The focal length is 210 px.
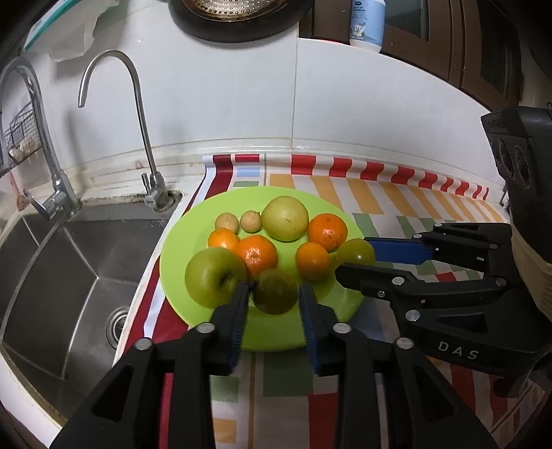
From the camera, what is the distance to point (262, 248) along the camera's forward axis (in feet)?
0.61

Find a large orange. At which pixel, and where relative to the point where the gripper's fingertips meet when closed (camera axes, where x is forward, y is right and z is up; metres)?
(257, 256), offset (0.052, -0.013, 0.016)

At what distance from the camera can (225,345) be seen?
0.07 m

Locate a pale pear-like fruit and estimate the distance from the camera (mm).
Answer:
[284, 218], 214 mm

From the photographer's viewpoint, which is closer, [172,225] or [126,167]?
[172,225]

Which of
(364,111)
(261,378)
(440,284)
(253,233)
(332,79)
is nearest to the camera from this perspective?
(440,284)

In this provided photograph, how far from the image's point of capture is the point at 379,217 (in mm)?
287

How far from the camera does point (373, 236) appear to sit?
0.26 metres

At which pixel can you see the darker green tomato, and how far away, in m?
[276,291], 0.115 m

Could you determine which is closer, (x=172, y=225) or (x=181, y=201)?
(x=172, y=225)

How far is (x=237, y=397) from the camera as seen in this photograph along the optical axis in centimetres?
12.2

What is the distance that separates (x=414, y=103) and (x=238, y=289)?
1.407 feet

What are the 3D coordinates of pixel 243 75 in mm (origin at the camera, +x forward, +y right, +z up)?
(268, -48, 255)

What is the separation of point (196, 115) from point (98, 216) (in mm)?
270

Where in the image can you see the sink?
(69, 276)

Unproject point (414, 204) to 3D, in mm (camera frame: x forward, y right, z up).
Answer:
(321, 256, 55)

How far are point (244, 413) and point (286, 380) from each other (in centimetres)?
4.2

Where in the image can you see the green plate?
(206, 221)

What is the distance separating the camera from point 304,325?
3.72 inches

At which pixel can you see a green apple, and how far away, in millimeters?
(215,276), 146 millimeters

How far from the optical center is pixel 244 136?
1.130 feet

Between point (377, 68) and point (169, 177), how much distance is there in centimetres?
43.3

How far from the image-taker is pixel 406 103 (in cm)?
27.9
